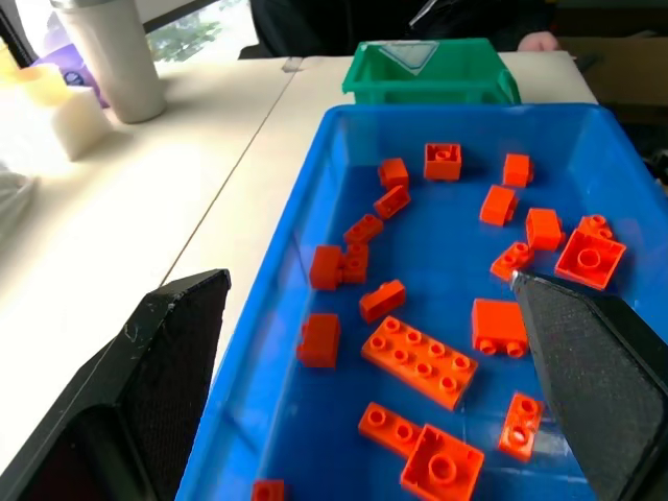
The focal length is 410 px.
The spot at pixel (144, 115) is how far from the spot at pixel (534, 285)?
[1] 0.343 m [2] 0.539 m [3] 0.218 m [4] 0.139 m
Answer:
2
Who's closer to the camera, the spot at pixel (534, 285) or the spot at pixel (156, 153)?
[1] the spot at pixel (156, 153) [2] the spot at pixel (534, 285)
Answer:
2
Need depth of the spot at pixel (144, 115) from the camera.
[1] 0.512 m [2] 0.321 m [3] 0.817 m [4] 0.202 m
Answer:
1
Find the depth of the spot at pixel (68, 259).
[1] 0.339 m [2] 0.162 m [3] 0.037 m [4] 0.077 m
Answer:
1
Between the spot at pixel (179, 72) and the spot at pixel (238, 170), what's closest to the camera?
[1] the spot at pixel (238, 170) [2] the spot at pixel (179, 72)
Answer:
1
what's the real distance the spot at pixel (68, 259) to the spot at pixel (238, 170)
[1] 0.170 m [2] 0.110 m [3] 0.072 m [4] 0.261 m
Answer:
1
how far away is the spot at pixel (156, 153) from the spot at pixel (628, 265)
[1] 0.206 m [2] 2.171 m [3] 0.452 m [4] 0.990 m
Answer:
3
